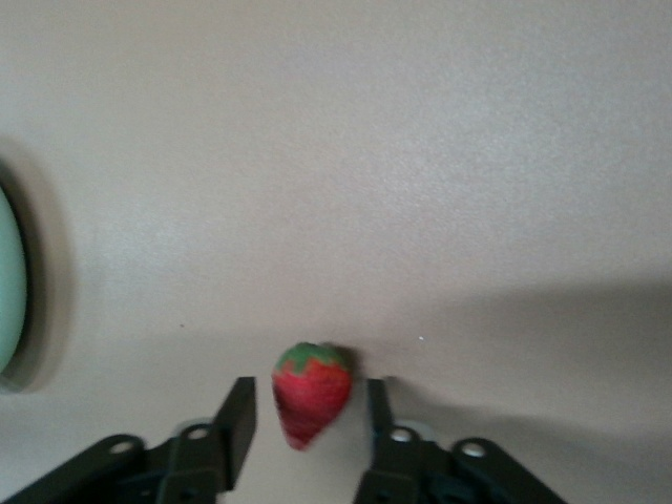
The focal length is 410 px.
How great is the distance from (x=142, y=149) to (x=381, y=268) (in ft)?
0.503

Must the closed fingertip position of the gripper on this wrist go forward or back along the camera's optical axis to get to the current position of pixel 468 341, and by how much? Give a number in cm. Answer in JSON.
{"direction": "back", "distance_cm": 1.9}

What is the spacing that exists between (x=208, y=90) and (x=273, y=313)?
11.2 centimetres

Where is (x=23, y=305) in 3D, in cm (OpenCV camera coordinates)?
(-21.4, 3.5, 27.4)

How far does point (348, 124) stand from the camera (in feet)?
0.533

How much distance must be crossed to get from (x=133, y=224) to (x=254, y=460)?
14.3cm

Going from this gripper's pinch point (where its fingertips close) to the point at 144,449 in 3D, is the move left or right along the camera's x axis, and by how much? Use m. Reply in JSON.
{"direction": "left", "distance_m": 0.044}

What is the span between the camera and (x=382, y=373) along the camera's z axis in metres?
0.161

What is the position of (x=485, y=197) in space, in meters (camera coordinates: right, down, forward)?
(0.050, -0.019, 0.139)

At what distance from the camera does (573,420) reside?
0.130 m

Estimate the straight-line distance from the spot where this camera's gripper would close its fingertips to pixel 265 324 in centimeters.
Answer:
4.3

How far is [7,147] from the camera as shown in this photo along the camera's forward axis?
0.291 m

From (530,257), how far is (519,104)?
0.166 feet

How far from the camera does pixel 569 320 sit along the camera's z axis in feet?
0.424

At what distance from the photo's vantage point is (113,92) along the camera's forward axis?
231mm

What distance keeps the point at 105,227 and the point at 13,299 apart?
90 millimetres

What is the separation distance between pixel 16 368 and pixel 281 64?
0.305 metres

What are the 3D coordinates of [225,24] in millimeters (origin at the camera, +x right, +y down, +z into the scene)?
(-53, -108, 189)

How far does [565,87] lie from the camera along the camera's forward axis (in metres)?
0.126

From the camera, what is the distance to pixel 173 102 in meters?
0.208

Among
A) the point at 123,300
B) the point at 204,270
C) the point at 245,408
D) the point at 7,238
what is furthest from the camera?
the point at 7,238

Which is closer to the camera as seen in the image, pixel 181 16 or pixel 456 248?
pixel 456 248

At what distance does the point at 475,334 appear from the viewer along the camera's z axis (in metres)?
0.143

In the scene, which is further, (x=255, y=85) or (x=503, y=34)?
(x=255, y=85)

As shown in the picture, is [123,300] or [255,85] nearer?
[255,85]

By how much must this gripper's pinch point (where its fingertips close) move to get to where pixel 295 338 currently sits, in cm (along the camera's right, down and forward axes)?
(-0.8, -2.2, 1.6)

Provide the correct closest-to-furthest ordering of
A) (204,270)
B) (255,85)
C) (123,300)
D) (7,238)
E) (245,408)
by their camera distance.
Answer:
(245,408) < (255,85) < (204,270) < (123,300) < (7,238)
